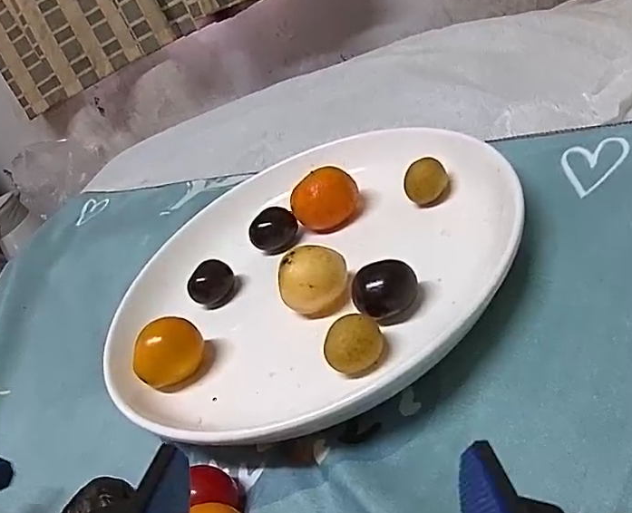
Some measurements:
depth to the point at x=280, y=509 = 21.9 centimetres.
depth to the point at x=630, y=304 = 20.2 centimetres.
depth to the point at x=176, y=12 = 100.6 centimetres.
depth to the point at x=495, y=495 = 9.1 centimetres.
depth to the point at x=584, y=98 = 35.8 centimetres.
depth to the point at x=11, y=246 = 105.7 centimetres.
the point at x=189, y=10 range from camera = 94.9 centimetres.
distance from the point at x=630, y=304 to the point at x=176, y=12 = 103.2 centimetres.
